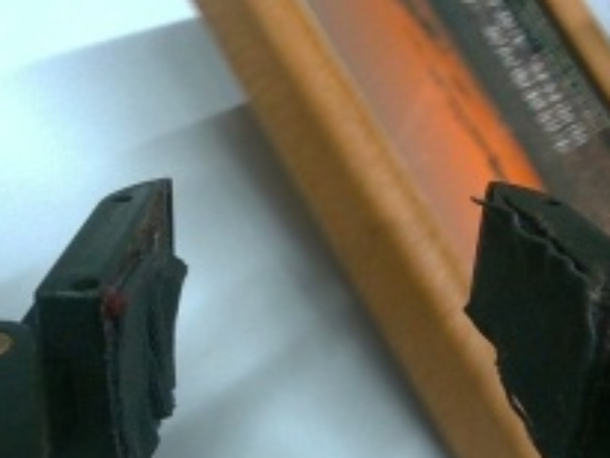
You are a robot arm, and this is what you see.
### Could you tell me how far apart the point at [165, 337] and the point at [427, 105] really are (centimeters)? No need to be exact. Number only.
10

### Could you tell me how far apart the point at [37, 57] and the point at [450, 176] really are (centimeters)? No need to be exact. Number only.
12

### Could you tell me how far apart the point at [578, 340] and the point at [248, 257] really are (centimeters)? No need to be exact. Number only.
10

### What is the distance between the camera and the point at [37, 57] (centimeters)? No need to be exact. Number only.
18

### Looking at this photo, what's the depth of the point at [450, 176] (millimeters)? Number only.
158

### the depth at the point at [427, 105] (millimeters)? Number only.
162

